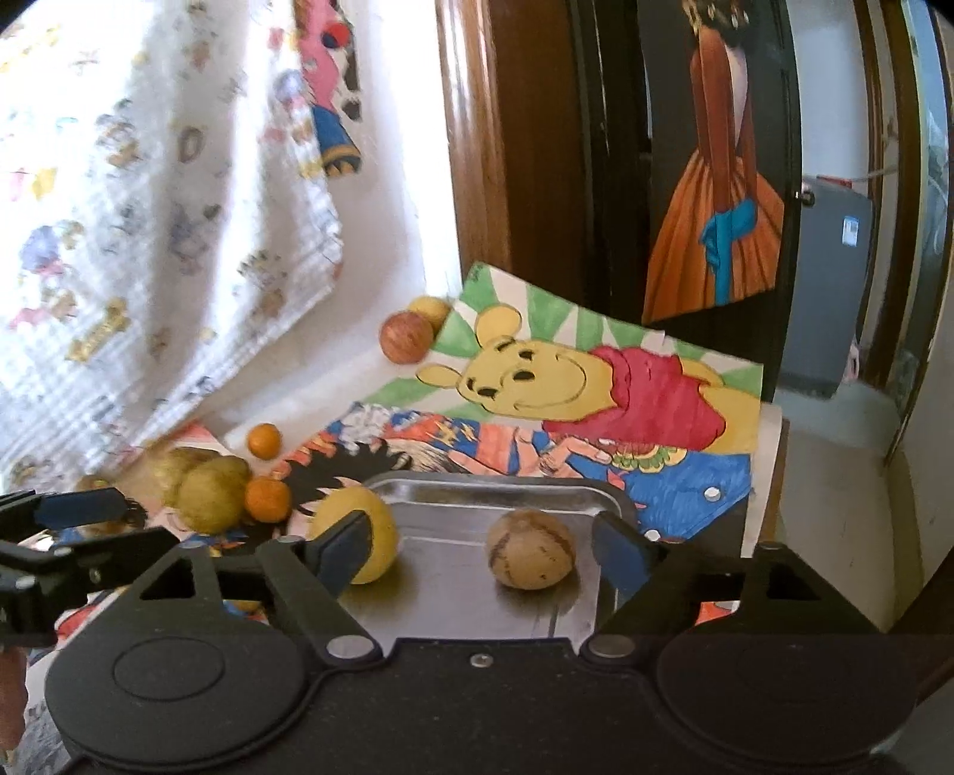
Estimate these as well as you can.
For a 21 millimetres opening, is the striped tan fruit near column 531, row 552 narrow enough? Reply YES or NO.
NO.
Of the two, the striped tan fruit near column 531, row 552 and the small fruit near column 405, row 337, which one is farther back?
The small fruit.
Distance between the yellow fruit near column 432, row 307 and the small fruit near column 405, row 337 please
Give it in mm.
69 millimetres.
How much distance separates the camera from the yellow fruit near column 432, row 307? Give it in mm.
557 millimetres.
Any idea how wide the small fruit near column 405, row 337 is? Give it in mm.
61 millimetres.
